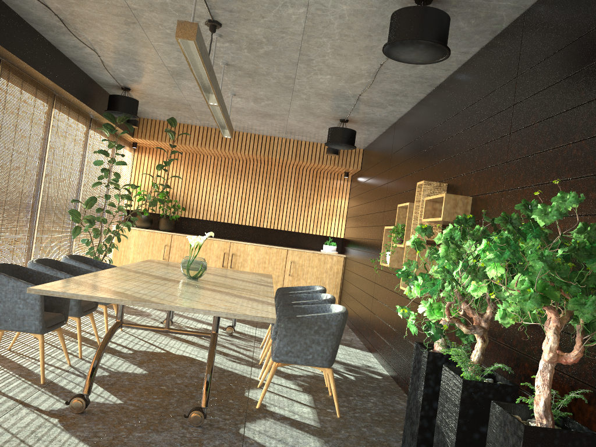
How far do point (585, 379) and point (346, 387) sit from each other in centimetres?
323

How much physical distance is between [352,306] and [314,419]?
512 cm

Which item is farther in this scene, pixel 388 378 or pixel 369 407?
pixel 388 378

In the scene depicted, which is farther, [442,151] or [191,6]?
[442,151]

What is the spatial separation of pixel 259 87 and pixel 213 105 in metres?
1.41

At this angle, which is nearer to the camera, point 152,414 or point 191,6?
point 152,414

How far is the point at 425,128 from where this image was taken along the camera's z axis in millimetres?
6231

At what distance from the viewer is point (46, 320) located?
4.61 m

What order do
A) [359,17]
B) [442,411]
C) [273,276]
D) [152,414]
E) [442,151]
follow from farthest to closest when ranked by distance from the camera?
[273,276], [442,151], [359,17], [152,414], [442,411]

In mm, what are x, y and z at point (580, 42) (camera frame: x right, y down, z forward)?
(1711, -1094, 3125)

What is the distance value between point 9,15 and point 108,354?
370cm

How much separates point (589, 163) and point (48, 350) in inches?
208

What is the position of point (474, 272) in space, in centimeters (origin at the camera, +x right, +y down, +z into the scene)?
(78, 22, 230)

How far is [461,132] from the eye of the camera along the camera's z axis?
4.97 m

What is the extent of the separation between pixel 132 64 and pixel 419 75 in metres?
3.70

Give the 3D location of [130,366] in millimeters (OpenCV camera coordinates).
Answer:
(-1726, 1469, 5306)

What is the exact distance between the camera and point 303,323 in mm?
4574

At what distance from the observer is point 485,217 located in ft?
10.2

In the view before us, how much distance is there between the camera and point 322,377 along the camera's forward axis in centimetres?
586

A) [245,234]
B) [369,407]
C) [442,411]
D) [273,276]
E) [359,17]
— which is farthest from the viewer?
[245,234]

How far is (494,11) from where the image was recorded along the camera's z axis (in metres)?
4.04

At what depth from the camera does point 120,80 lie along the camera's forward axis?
7630 mm

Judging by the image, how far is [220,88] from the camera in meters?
6.20
